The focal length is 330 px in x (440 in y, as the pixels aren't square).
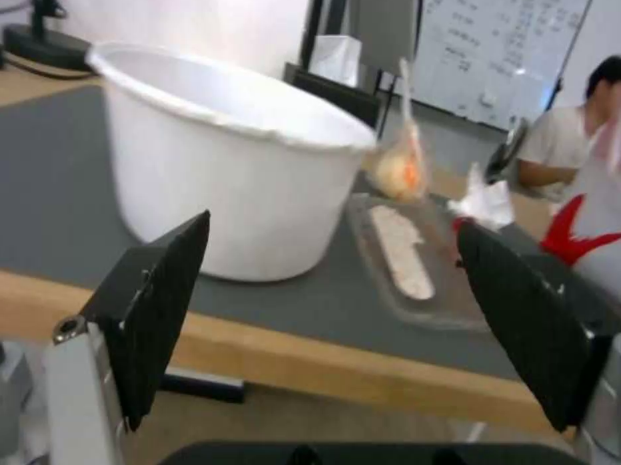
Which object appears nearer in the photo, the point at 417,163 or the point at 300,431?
the point at 417,163

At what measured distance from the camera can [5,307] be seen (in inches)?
6.97

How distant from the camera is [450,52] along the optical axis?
279.7 cm

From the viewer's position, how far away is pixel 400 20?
5.414ft

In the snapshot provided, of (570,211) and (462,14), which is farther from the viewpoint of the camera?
(462,14)

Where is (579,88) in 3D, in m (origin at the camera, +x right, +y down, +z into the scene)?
(2.337, -0.939, 2.813)

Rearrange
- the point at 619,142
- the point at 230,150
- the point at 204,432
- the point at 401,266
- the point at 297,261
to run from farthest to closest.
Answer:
the point at 204,432, the point at 619,142, the point at 401,266, the point at 297,261, the point at 230,150

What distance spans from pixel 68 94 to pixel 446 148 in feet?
10.927

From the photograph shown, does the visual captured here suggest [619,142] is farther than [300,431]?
No

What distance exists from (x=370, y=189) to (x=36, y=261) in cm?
41.3

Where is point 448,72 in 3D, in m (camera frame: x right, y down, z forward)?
(1.218, -1.062, 2.853)

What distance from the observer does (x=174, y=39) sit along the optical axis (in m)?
0.745

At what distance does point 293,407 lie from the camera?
116.0cm

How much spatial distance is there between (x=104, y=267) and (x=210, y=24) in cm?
66.1

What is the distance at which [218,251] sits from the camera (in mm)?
217

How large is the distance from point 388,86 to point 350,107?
205.6 cm

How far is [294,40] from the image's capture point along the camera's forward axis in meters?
0.767

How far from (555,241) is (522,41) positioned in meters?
2.937

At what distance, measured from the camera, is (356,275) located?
0.298m

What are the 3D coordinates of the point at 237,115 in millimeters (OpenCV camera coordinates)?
(-82, -99, 364)

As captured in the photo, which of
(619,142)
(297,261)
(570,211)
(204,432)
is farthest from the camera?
(204,432)

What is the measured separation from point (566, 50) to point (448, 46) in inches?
40.80

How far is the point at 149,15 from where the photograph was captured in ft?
2.386
